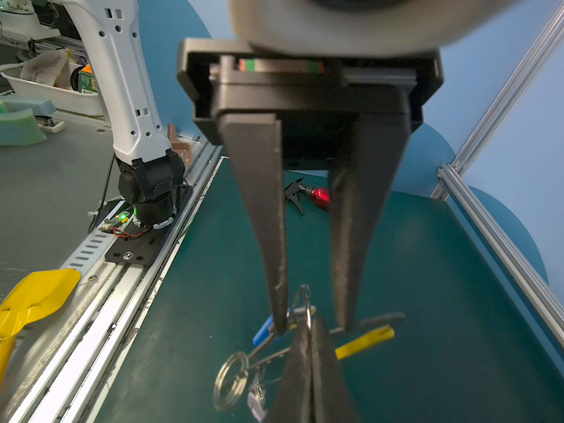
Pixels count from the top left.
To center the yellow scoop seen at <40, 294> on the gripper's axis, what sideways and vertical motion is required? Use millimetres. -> left 353 mm and down 159 mm
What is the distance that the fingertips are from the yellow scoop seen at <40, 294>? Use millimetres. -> around 420 mm
